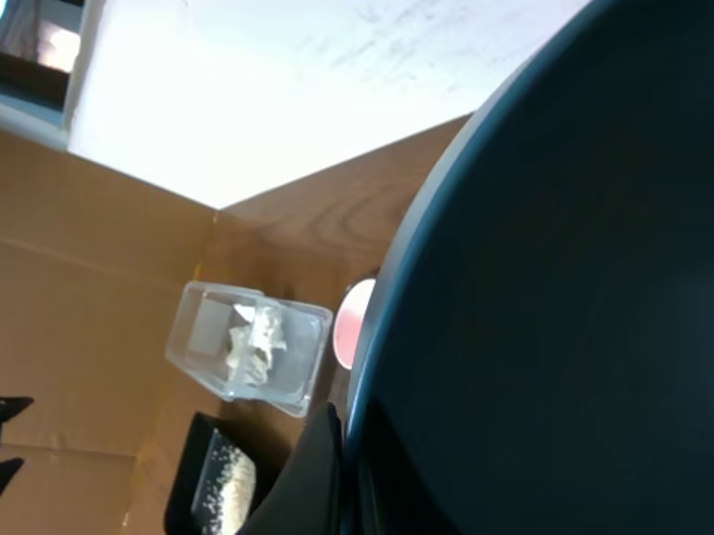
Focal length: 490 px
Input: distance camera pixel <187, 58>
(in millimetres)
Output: 549 millimetres
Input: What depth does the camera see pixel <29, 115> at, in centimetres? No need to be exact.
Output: 97 centimetres
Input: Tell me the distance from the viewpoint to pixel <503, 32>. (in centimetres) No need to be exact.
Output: 39 centimetres
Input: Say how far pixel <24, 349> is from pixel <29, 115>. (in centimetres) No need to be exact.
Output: 48 centimetres
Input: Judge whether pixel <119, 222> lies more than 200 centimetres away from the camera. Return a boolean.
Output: False
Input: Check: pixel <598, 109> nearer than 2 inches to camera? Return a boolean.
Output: False
